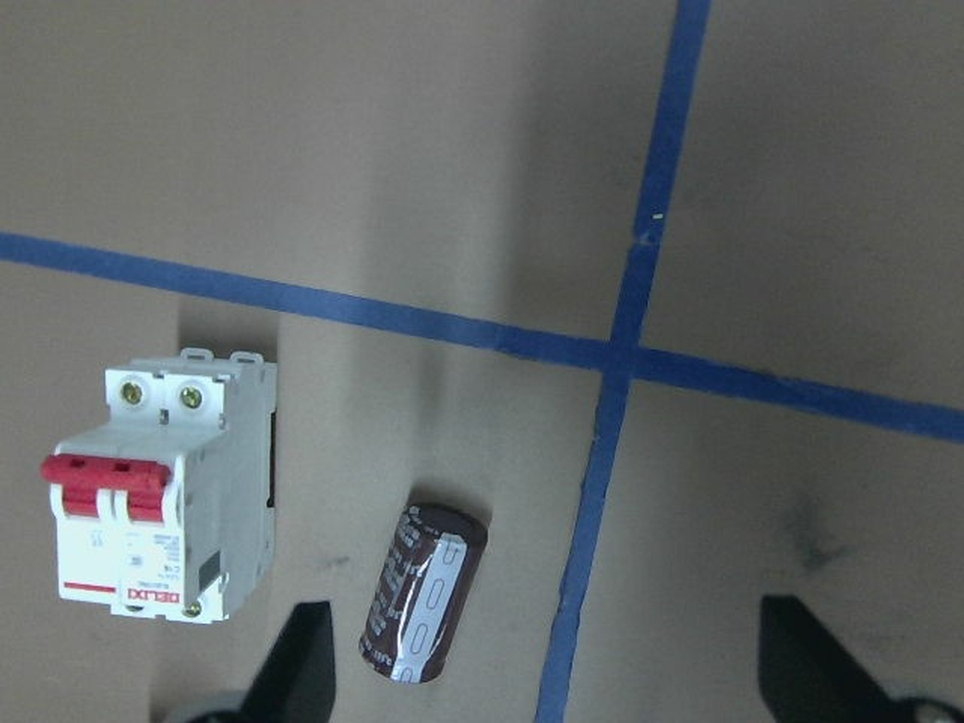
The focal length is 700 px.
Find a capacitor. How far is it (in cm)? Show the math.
Pixel: (437, 549)
Edge pixels: (391, 678), (450, 508)
Apparent size = sqrt((450 - 391)**2 + (678 - 508)**2) = 180 px
True size ~ 5.7 cm
Depth = focal length * true size / apparent size = 700 * 5.7 / 180 = 22.2 cm
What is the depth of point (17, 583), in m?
0.26
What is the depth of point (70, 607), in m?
0.26
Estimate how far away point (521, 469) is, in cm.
24.4
